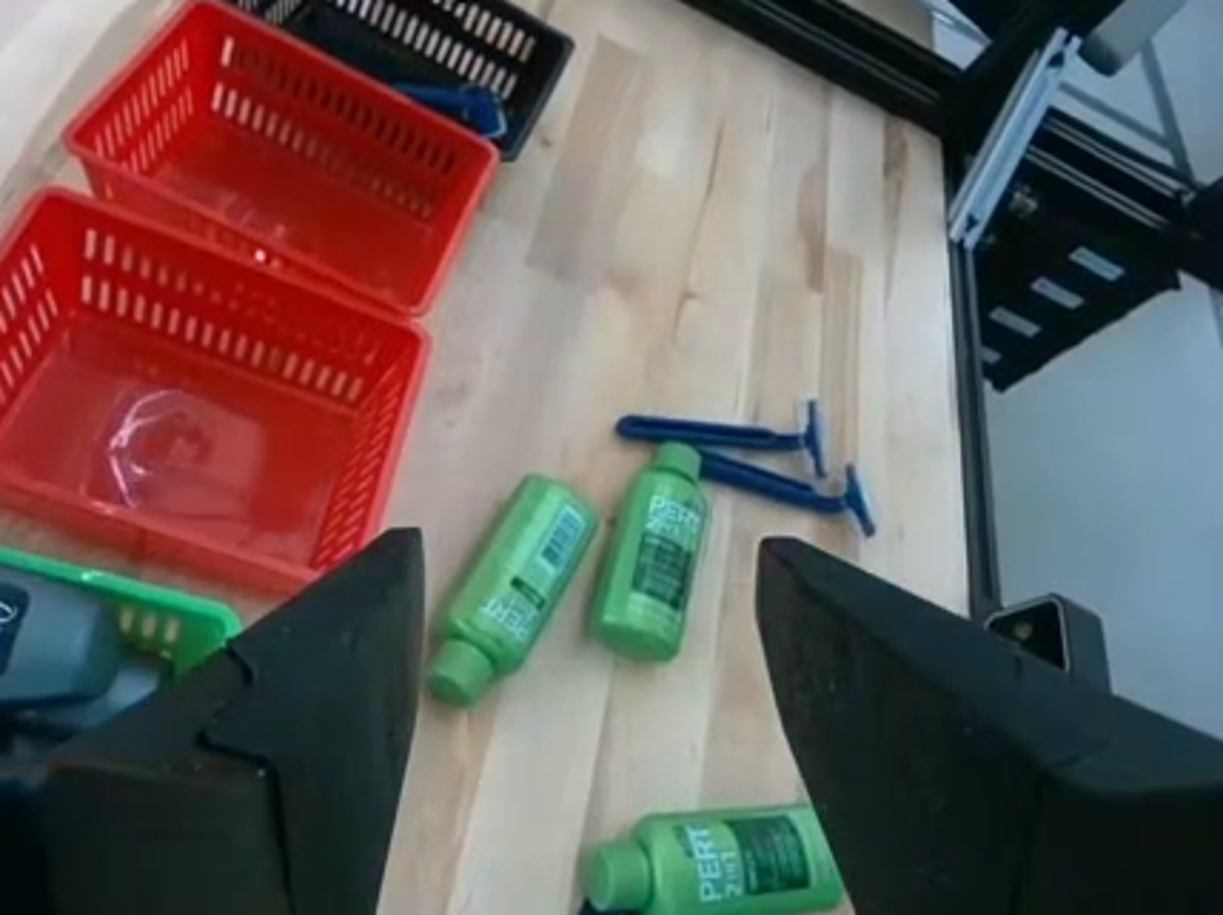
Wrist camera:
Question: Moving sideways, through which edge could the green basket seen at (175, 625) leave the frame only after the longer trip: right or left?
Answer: Right

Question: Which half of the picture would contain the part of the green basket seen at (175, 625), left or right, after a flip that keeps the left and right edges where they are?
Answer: Left

